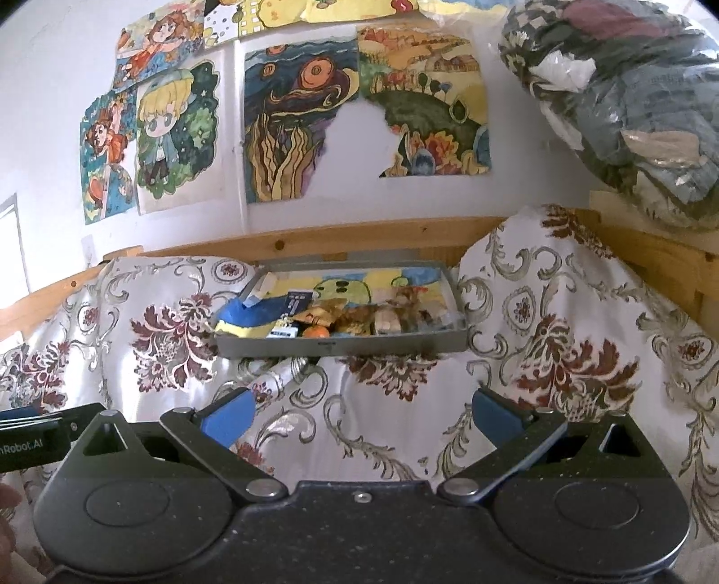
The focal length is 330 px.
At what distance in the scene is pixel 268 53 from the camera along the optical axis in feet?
1.880

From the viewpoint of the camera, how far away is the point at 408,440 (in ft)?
1.163

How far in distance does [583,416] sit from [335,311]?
37.0cm

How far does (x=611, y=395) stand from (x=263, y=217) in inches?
27.74

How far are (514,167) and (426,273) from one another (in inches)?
12.52

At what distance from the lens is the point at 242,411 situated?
115 millimetres

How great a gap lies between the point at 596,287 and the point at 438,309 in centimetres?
21.9

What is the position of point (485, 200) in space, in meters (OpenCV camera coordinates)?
(0.264, -0.237, 0.664)

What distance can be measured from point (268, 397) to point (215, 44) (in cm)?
78.5

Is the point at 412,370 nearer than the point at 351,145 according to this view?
Yes

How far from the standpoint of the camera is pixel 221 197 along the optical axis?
2.260 feet

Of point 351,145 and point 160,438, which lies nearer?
point 160,438

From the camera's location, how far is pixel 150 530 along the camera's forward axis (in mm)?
38

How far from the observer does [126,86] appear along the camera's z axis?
585mm

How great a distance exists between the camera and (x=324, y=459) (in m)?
0.342

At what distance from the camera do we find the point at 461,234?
0.624m

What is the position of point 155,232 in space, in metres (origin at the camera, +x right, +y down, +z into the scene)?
(-0.526, -0.196, 0.722)

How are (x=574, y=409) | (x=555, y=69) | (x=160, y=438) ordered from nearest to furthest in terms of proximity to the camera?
(x=160, y=438)
(x=574, y=409)
(x=555, y=69)

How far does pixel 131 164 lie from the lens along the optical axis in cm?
66.4

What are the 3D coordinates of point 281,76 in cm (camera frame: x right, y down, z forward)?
(-17.8, -51.3, 59.3)

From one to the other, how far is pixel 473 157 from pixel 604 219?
313mm

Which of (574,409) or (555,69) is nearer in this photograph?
(574,409)

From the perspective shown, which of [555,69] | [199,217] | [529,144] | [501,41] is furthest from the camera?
[199,217]
